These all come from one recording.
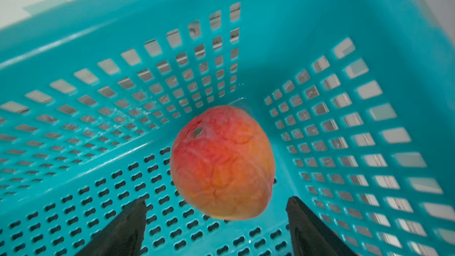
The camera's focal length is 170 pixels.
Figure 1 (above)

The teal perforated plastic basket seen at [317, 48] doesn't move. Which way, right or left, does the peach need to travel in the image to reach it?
right
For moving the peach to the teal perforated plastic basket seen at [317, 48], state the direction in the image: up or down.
up
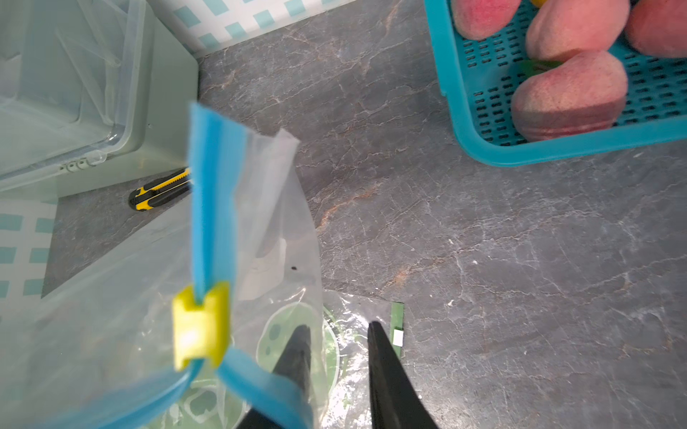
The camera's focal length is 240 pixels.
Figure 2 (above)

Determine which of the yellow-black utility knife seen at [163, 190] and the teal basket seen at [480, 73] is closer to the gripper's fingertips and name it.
the teal basket
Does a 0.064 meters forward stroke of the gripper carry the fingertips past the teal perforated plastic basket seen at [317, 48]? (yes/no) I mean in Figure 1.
yes
